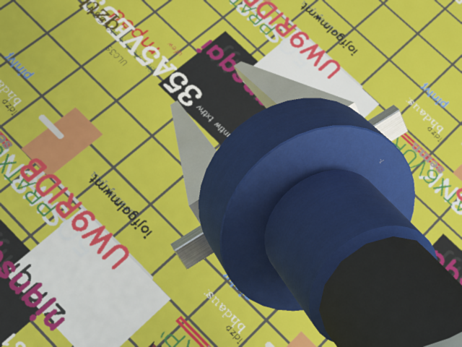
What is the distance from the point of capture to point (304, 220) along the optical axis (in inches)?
12.33

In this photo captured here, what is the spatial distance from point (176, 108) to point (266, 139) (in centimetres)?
13.3

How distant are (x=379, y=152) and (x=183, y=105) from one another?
29.0cm

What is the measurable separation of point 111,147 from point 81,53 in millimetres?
76

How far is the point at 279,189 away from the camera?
1.086 feet

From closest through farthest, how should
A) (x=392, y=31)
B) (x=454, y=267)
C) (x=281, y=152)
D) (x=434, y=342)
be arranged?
(x=434, y=342)
(x=281, y=152)
(x=454, y=267)
(x=392, y=31)

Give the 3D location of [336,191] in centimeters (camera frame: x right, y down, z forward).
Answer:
(3.8, 0.7, 31.7)

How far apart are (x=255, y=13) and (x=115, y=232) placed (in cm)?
20.4

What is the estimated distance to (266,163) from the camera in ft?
1.062

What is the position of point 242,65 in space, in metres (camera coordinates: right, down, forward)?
(0.006, -0.057, 0.458)

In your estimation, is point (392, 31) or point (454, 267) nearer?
point (454, 267)

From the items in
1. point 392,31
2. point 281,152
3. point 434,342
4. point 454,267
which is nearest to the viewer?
point 434,342

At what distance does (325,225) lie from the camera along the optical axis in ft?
0.999

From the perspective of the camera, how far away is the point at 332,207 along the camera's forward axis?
12.22 inches

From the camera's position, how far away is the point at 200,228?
0.366m

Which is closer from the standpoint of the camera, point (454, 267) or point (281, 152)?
point (281, 152)

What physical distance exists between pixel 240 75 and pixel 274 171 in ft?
0.470

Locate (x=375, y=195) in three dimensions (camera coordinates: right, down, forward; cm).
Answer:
(5.3, 0.8, 31.8)

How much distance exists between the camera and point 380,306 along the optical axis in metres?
0.271

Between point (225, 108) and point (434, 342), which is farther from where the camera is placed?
point (225, 108)

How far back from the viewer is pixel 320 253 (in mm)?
298

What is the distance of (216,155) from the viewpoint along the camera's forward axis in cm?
34.5

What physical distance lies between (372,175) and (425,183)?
0.288 metres
